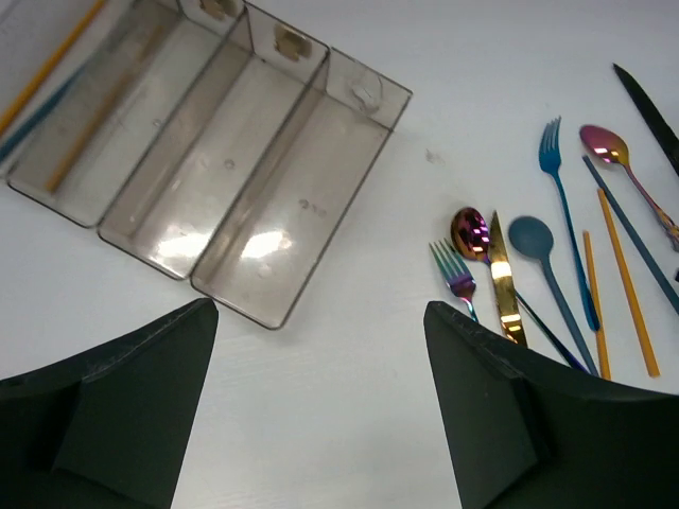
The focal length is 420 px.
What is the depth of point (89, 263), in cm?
35.6
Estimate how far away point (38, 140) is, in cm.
36.6
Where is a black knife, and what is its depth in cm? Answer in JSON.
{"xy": [661, 133], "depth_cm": 42.8}
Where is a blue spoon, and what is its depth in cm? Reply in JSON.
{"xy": [532, 238], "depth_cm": 38.8}
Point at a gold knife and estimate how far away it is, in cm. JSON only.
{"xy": [501, 270], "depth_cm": 38.5}
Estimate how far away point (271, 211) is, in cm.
37.7
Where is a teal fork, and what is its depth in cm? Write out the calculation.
Pixel: (456, 273)
Opposite edges: (439, 240), (475, 312)
Span in the image = √((475 - 439)² + (312 - 240)²) = 80 px
Real span ≈ 7.4 cm
Distance = focal length × real span / span in the image = 420 × 7.4 / 80 = 38.9 cm
